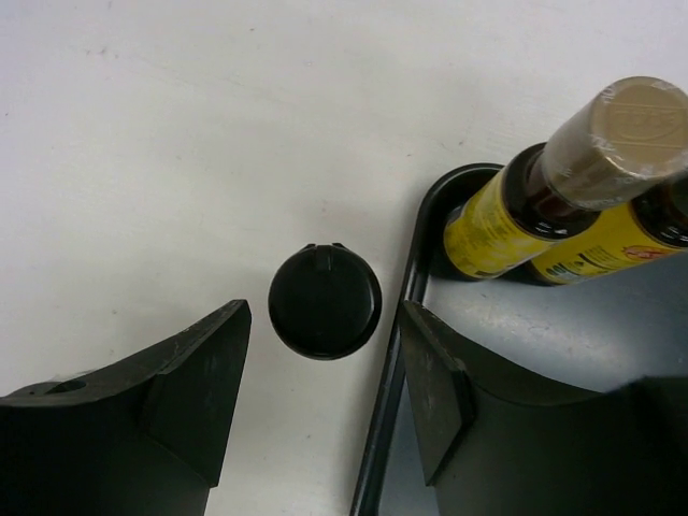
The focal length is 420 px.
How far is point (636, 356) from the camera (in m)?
0.24
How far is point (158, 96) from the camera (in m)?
0.28
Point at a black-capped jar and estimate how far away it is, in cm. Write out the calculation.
Location: (324, 301)
Opposite edges: (284, 262), (365, 342)
Span in the image = √((365 − 284)² + (342 − 262)²) = 114 px
True span ≈ 4.1 cm
Distance = focal length × true span / span in the image = 420 × 4.1 / 114 = 15.1 cm
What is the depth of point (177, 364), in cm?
8.8
